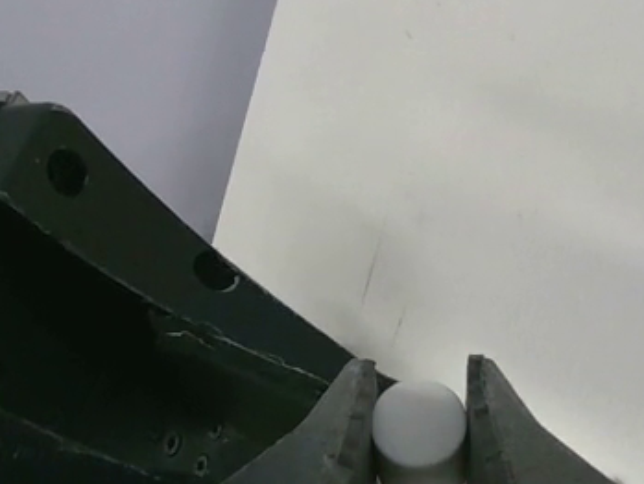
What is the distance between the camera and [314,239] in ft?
1.91

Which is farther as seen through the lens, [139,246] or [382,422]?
[139,246]

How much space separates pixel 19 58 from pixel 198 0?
0.467 feet

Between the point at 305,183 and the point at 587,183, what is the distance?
0.824ft

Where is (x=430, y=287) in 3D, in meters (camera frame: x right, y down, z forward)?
(0.067, 0.028, 0.481)

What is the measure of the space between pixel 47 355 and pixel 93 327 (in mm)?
10

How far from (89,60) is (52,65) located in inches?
1.06

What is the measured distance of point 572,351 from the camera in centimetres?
39.2

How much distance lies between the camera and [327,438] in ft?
0.33

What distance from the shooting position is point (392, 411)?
122 millimetres

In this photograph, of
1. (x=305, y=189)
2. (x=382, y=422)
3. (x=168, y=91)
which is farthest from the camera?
(x=168, y=91)

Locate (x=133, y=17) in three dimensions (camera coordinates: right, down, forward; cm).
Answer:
(-14.1, -17.1, 64.5)

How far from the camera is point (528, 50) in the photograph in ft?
1.43

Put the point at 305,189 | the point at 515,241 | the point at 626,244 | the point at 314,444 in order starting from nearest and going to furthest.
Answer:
the point at 314,444 → the point at 626,244 → the point at 515,241 → the point at 305,189

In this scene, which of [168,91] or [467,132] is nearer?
[467,132]

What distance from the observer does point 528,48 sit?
1.433ft

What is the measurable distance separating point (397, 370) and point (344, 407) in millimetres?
393

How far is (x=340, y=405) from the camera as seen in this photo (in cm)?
11.3

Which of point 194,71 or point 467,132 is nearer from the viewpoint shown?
point 467,132

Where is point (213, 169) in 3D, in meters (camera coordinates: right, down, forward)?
(-0.091, -0.063, 0.716)

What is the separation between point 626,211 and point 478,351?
4.70 inches

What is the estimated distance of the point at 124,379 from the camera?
161 millimetres

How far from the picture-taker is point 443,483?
0.12 m
